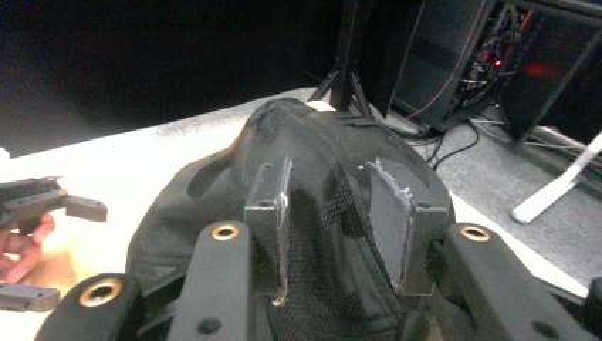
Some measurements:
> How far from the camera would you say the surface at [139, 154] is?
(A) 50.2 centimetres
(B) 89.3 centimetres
A
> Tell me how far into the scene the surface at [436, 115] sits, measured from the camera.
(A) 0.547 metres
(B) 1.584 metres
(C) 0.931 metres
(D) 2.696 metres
B
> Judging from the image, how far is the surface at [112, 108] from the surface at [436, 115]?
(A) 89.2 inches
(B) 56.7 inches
B
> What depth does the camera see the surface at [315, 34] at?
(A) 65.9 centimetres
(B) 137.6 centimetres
B
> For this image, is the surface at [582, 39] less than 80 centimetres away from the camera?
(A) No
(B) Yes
A
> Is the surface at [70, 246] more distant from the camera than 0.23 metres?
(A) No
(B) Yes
B
